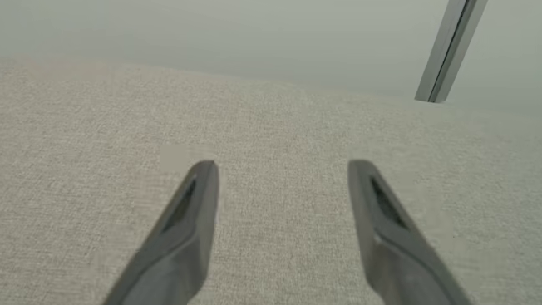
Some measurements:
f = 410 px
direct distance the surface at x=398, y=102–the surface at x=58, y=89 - 34.8 cm
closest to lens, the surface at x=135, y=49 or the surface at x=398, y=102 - the surface at x=398, y=102
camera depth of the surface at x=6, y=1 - 69.9 cm
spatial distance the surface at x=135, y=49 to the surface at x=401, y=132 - 54.2 cm
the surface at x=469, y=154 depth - 36.0 cm
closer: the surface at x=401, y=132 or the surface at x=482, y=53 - the surface at x=401, y=132
